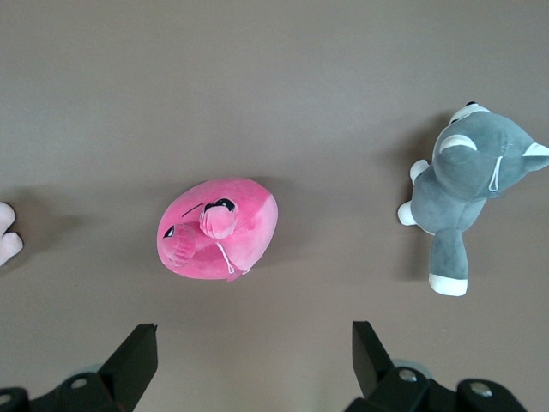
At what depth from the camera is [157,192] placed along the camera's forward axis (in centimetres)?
56.5

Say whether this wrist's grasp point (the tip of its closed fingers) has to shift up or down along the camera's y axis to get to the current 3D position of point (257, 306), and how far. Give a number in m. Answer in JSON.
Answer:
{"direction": "down", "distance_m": 0.122}

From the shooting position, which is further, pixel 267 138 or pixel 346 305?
pixel 346 305

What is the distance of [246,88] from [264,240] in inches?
9.59

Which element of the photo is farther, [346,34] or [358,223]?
[358,223]

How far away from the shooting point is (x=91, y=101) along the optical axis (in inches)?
21.10

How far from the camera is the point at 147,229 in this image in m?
0.579

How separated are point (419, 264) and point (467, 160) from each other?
0.242 m

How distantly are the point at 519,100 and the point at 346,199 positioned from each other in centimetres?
31.3

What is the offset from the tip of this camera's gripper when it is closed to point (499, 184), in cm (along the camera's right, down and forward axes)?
(29.0, -8.9, 24.8)

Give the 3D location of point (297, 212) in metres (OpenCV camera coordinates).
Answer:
(0.035, 0.009, 0.568)

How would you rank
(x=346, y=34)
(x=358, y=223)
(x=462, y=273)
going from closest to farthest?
(x=462, y=273) < (x=346, y=34) < (x=358, y=223)

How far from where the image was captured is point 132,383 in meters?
0.126

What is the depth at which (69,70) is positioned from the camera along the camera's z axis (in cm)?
52.7

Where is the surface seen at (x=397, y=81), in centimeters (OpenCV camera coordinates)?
(19.1, -19.8, 52.1)

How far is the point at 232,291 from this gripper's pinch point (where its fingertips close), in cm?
45.1

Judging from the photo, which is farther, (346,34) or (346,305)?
(346,305)

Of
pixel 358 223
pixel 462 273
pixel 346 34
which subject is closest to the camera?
pixel 462 273

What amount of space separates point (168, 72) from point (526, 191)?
62.1 cm

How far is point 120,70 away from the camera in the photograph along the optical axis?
0.525m

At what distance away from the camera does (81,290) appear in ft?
1.984

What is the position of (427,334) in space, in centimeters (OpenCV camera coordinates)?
(28.0, 23.5, 61.0)

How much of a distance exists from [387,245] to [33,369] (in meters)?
0.712

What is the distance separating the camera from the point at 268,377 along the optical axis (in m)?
0.635

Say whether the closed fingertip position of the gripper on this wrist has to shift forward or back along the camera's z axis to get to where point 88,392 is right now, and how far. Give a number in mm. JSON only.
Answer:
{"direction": "back", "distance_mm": 64}

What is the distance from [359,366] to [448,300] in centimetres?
53.9

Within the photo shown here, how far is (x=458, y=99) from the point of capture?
0.524 metres
